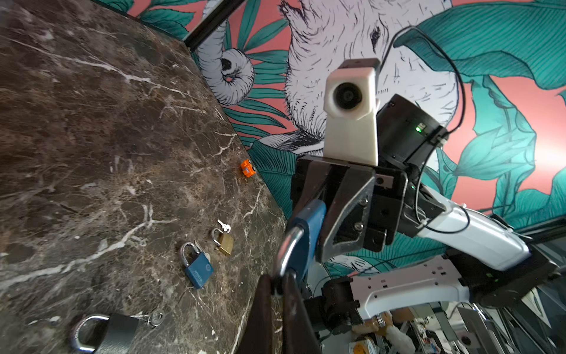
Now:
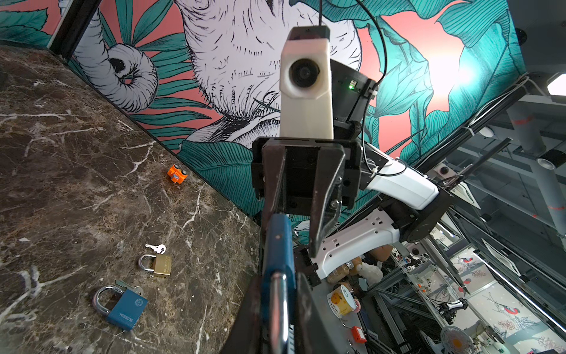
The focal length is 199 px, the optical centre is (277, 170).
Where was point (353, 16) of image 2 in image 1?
[458, 69]
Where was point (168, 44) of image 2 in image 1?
[271, 57]
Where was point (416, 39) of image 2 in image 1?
[527, 108]
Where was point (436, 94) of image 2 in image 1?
[537, 172]
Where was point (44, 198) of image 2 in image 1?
[164, 154]
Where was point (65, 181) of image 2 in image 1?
[177, 145]
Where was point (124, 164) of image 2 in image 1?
[214, 146]
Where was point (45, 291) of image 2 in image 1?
[153, 227]
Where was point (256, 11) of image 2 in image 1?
[358, 46]
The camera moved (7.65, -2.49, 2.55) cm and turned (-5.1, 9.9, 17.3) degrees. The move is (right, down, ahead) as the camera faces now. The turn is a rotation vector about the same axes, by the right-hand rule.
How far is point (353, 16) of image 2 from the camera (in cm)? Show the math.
In image 1: (458, 69)
Lens distortion: small, but non-square pixels can throw off triangulation
Depth by eye ≈ 54.1 cm
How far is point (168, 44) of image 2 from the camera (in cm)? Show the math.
In image 1: (271, 57)
Lens distortion: small, but non-square pixels can throw off triangulation
Depth by eye ≈ 55.6 cm
